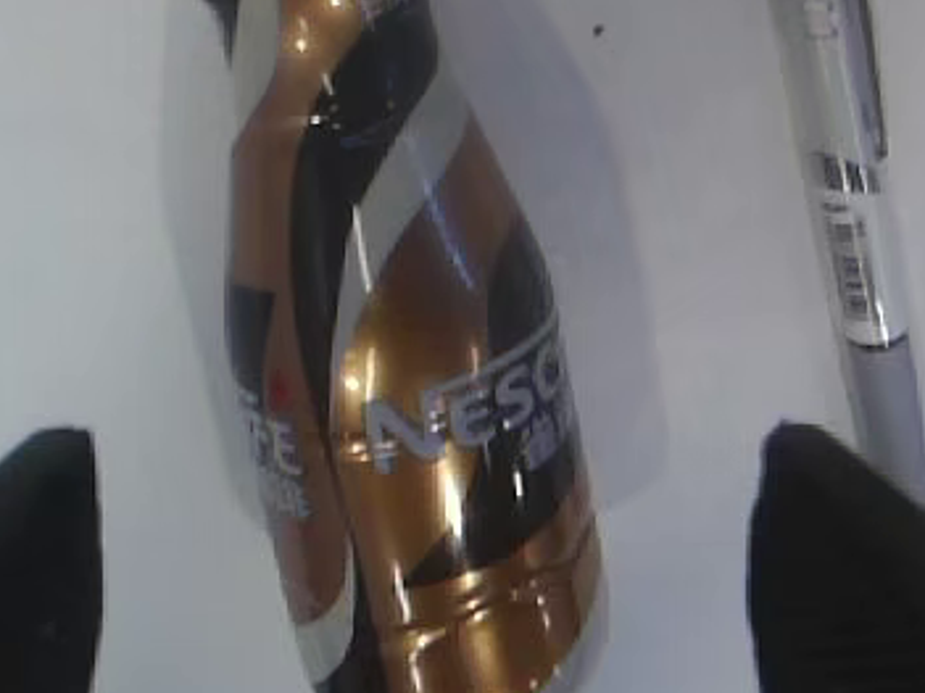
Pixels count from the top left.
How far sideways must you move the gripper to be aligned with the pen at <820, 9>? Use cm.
7 centimeters right
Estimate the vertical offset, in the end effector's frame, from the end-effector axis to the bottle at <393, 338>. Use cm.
2 centimeters down
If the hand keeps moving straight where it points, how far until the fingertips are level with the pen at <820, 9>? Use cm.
Approximately 13 centimeters
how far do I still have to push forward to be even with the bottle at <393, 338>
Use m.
Approximately 0.08 meters
